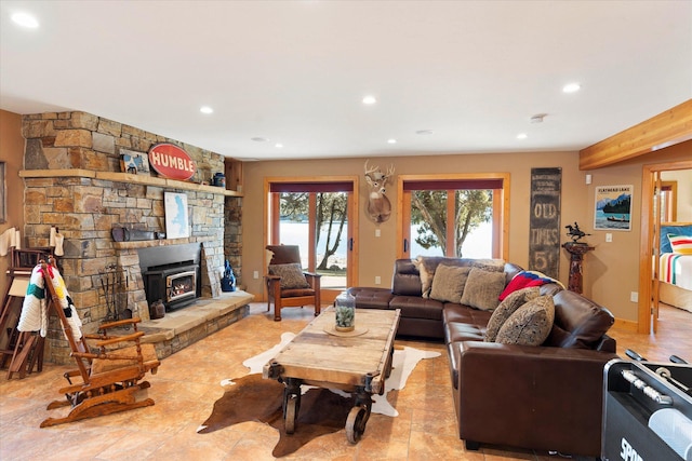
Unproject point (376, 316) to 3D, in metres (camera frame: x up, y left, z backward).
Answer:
(-0.83, -0.29, -3.41)

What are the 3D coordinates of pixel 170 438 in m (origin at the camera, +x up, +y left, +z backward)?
(-1.35, 1.13, -2.30)

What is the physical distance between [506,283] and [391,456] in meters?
2.50

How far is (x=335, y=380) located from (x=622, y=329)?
14.9 ft

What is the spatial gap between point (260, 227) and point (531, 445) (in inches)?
198

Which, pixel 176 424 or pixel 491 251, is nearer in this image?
pixel 176 424

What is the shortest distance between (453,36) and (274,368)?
223 cm

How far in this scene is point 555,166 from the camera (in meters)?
5.12

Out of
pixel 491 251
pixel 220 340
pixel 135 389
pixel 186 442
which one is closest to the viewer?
pixel 186 442

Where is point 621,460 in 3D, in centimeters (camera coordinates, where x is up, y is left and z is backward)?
(-88, -106, -137)

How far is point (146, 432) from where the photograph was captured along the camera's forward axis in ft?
7.78

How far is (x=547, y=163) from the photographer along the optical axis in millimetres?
5141

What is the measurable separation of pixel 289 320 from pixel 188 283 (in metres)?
1.45

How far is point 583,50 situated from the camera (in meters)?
2.09

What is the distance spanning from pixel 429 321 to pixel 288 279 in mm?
2209

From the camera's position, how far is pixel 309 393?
2916mm

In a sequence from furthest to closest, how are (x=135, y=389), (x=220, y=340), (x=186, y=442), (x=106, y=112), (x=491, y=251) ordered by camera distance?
(x=491, y=251) → (x=220, y=340) → (x=106, y=112) → (x=135, y=389) → (x=186, y=442)

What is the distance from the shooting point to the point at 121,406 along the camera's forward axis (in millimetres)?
2637

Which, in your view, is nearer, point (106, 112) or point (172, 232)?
point (106, 112)

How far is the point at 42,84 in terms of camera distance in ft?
8.96

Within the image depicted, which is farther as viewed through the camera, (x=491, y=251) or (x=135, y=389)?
(x=491, y=251)

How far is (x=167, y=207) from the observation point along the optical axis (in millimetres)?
4445

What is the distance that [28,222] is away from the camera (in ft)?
11.5
